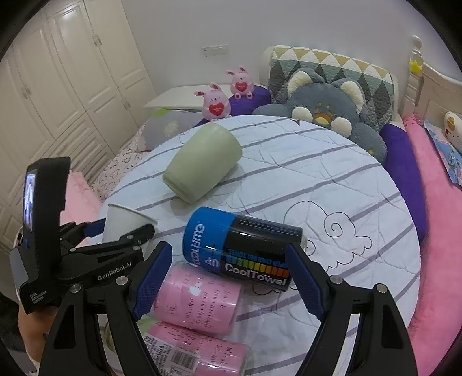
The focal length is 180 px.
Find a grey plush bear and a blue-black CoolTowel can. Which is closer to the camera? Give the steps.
Grey plush bear: pixel (335, 106), depth ≈ 55.9 cm
Blue-black CoolTowel can: pixel (244, 248), depth ≈ 14.3 cm
Compare the depths: 14.3 < 55.9
Closer to the camera: blue-black CoolTowel can
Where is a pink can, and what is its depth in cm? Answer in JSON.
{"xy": [196, 299], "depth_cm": 12.6}
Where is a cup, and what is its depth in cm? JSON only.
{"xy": [212, 151], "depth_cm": 22.6}
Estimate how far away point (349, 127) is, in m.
0.550
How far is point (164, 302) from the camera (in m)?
0.123
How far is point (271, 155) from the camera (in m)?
0.284
